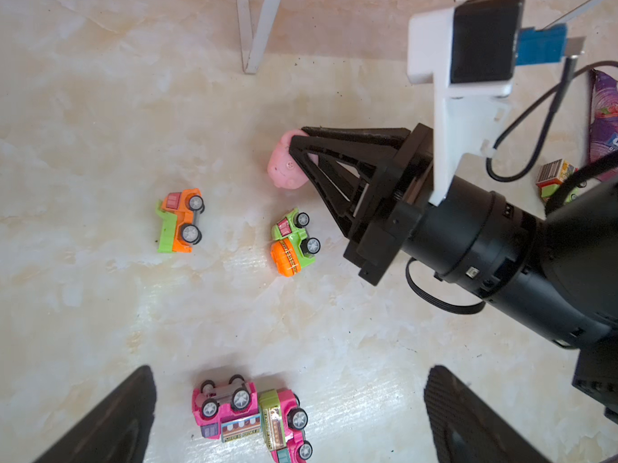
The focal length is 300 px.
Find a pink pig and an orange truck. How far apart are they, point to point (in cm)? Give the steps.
Pink pig: at (281, 171), depth ≈ 24.9 cm
Orange truck: at (179, 221), depth ≈ 22.8 cm
Difference across the image ≈ 8.5 cm
Depth difference = 24.9 - 22.8 = 2.1 cm
Distance = sqrt(difference across the image^2 + depth difference^2) = sqrt(8.5^2 + 2.1^2) = 8.8 cm
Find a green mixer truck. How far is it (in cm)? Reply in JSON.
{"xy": [293, 242], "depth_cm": 25.3}
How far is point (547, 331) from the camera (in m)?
0.167
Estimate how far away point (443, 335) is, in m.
0.310
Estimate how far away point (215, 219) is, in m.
0.262
